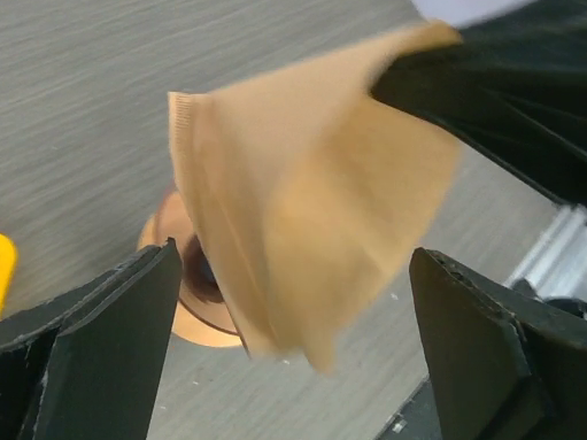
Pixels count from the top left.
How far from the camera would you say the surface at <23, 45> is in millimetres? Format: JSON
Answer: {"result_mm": 449}
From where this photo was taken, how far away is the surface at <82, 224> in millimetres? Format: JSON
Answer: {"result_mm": 430}
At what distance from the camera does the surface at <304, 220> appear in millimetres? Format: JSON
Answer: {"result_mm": 153}
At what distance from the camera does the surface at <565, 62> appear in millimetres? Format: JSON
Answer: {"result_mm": 102}
